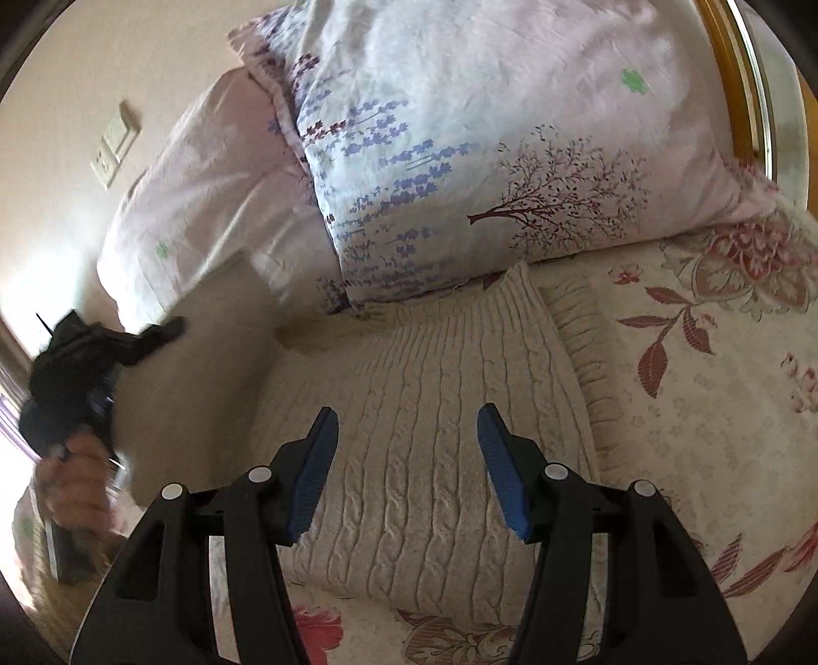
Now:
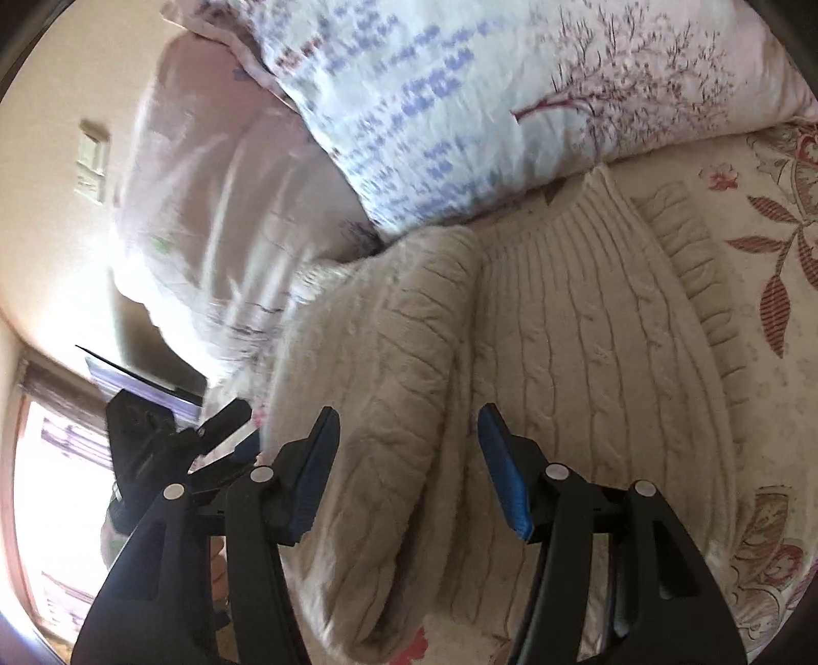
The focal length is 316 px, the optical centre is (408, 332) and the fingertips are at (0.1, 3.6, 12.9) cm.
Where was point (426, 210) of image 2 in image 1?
[389, 280]
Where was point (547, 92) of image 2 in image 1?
[496, 205]
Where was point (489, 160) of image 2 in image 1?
[444, 249]
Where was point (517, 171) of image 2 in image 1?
[464, 261]
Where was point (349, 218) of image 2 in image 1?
[326, 275]
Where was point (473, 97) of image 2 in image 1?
[442, 200]
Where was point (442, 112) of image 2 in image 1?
[418, 207]
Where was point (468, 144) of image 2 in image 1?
[431, 234]
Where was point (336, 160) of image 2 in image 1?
[329, 224]
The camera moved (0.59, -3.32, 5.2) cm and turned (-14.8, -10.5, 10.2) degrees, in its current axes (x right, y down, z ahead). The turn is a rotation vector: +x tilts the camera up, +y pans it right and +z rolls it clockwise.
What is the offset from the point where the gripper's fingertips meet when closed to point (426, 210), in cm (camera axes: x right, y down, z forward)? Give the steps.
Match in image 1: (389, 280)
Lens distortion: too large to triangulate
Estimated depth ≈ 21.0 cm
Right of the camera ≈ 1.3 cm
Down from the camera ≈ -8.5 cm
Offset = (right, down, depth) − fingertips = (1.3, -8.5, 21.0) − (0.1, 3.6, 12.9) = (1.2, -12.1, 8.1) cm
Between the fingers? no
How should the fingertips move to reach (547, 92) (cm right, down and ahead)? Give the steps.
Match in image 1: (496, 205)
Lens distortion: too large to triangulate
Estimated depth ≈ 11.5 cm
Right of the camera ≈ 7.1 cm
Down from the camera ≈ -12.2 cm
Offset = (right, down, depth) − fingertips = (7.1, -12.2, 11.5) − (0.1, 3.6, 12.9) = (7.0, -15.8, -1.4) cm
Between the fingers? no
